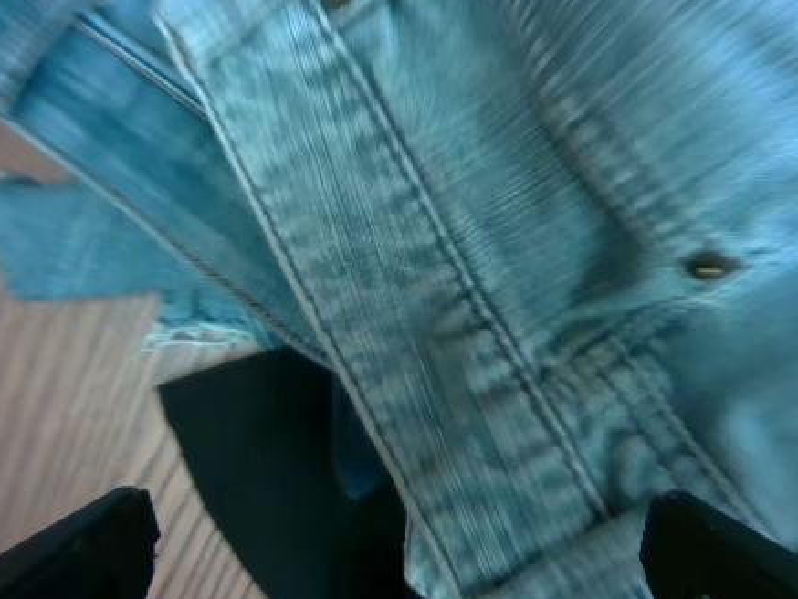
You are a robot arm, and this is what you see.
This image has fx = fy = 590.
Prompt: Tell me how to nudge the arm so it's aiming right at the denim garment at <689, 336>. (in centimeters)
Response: right: 6.8 / up: 0.7

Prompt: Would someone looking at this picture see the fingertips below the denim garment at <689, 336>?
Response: yes

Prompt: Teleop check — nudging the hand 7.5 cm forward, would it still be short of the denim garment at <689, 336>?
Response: no

